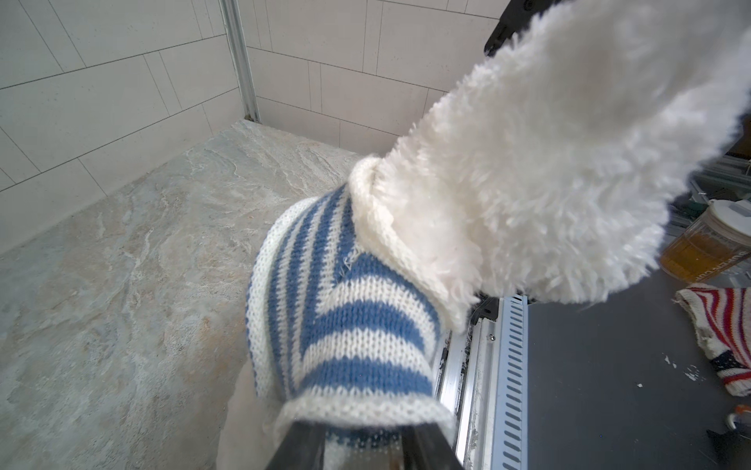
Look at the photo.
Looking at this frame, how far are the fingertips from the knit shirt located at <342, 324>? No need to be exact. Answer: Roughly 3 cm
